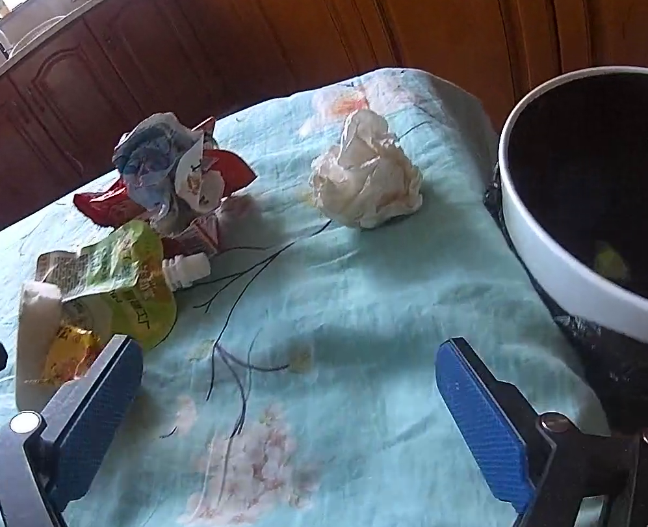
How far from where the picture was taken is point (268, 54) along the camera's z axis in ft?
3.64

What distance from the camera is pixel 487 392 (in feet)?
0.28

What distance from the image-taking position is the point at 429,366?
0.503 feet

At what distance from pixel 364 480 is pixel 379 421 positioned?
25 millimetres

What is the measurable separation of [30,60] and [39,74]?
70mm

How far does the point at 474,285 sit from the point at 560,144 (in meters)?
0.13

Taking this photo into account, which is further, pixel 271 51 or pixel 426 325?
pixel 271 51

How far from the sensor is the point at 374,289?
0.611 ft

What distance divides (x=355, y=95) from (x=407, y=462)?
11.47 inches

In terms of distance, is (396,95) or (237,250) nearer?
(237,250)

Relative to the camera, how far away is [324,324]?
7.27 inches

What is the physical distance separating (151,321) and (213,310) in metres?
0.04

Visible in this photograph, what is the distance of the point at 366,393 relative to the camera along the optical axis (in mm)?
157

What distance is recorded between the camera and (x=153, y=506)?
0.15 meters

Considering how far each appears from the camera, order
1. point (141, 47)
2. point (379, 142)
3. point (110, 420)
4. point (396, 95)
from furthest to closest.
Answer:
1. point (141, 47)
2. point (396, 95)
3. point (379, 142)
4. point (110, 420)

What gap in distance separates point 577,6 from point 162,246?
65.1cm

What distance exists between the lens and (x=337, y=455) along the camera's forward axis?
5.66 inches

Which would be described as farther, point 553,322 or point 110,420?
point 553,322

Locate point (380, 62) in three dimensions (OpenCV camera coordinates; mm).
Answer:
(140, -460, 839)

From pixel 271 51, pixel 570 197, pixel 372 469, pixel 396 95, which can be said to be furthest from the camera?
pixel 271 51

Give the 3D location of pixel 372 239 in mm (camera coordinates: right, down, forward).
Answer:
(26, -12, 209)

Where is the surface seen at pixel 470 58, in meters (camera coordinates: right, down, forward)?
(0.292, -0.385, 0.661)

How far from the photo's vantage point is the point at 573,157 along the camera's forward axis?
0.23m
